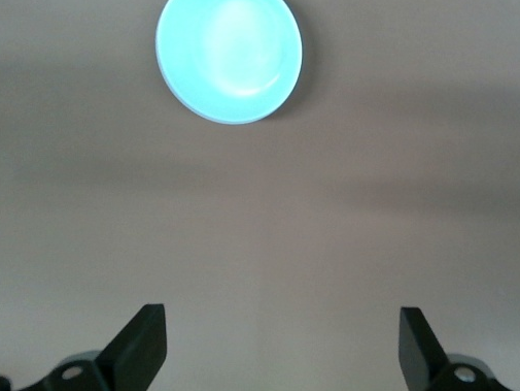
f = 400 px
The lateral correction needed for the blue bowl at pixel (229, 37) is to the left.
The approach-axis offset between the TCP and the blue bowl is 21.8 centimeters.
To point right at the blue bowl, the image-frame shift for the gripper is up.
